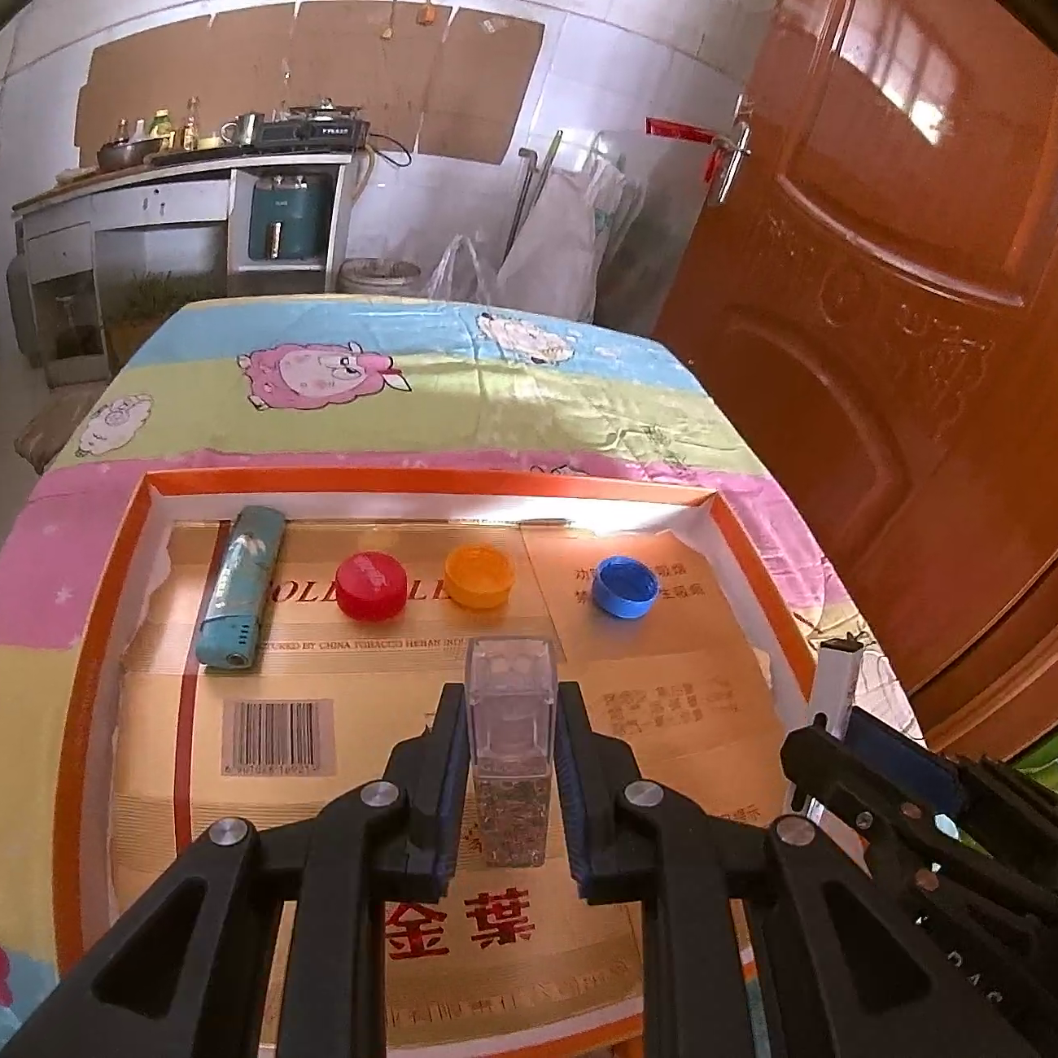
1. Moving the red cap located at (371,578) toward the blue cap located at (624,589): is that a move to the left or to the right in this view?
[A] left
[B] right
B
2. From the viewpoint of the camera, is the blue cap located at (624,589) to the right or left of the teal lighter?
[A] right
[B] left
A
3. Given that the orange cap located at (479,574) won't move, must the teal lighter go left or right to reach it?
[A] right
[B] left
A
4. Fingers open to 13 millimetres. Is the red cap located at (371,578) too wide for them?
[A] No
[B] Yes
B
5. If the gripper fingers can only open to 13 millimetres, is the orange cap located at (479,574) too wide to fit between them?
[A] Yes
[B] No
A
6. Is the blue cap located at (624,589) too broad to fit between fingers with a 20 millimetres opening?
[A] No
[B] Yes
B
